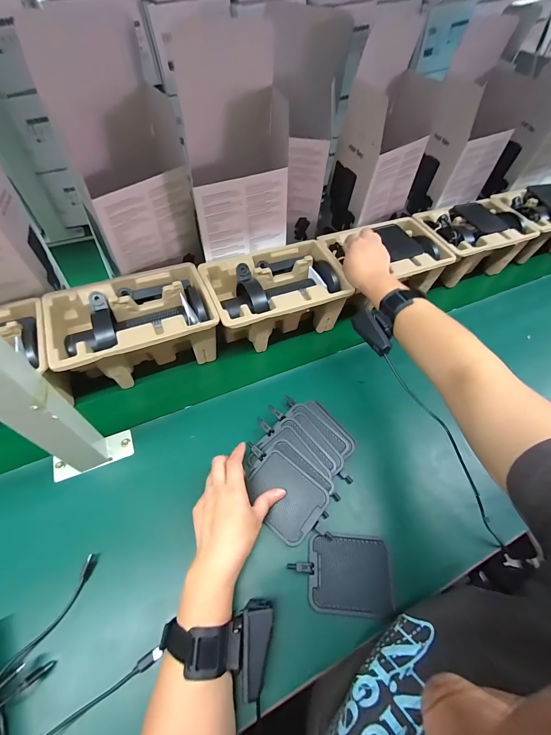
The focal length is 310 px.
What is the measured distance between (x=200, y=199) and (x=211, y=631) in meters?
0.508

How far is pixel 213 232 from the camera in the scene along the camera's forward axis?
48.6 cm

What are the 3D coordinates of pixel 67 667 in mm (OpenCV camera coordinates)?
(-210, 303, 313)

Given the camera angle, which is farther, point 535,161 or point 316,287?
point 535,161

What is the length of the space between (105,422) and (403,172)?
71.4 centimetres

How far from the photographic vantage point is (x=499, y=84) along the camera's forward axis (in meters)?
0.719

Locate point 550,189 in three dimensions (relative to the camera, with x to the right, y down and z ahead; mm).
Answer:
(685, -444, 770)

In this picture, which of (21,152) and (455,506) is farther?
(21,152)

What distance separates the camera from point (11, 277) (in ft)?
1.380

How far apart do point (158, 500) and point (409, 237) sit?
0.639 m

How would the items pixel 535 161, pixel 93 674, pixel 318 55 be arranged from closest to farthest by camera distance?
pixel 93 674 < pixel 318 55 < pixel 535 161

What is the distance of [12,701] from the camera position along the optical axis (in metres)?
0.296

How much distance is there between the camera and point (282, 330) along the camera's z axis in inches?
22.97

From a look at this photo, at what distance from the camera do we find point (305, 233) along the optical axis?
675 millimetres

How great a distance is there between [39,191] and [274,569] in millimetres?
799

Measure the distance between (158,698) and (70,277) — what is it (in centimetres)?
82.3

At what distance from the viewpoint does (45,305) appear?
0.443 m

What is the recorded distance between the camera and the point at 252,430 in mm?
472

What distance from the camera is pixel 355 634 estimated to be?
0.335 metres

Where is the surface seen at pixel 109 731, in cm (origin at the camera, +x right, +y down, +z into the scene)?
(-15.7, 34.3, 29.2)

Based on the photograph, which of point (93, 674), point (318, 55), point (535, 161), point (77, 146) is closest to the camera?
point (93, 674)

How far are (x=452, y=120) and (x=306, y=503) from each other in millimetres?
734

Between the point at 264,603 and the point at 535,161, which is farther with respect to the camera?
the point at 535,161
